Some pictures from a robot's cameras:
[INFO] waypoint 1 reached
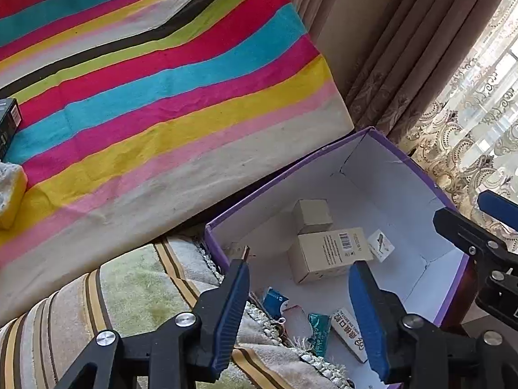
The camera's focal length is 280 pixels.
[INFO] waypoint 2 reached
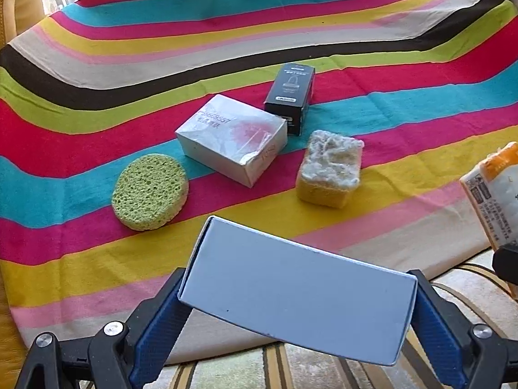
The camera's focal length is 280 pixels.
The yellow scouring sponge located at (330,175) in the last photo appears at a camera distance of 8.9in.
